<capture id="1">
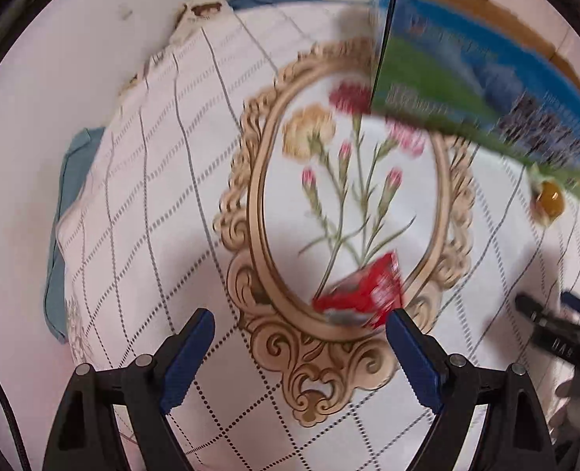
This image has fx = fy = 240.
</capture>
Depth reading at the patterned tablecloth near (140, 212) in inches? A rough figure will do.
8
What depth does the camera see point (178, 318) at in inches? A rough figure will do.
8
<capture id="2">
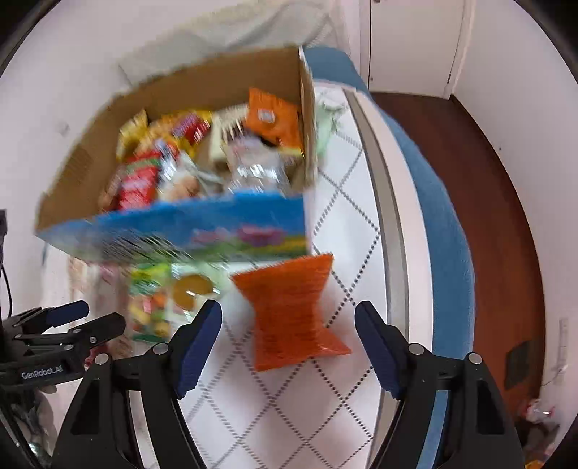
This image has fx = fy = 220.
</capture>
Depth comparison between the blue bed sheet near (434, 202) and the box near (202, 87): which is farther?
box
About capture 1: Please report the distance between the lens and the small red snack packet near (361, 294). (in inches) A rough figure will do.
6
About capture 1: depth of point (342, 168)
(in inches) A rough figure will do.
7
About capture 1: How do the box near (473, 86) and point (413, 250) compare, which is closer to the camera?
box near (473, 86)
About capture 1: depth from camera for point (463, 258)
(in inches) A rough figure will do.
6
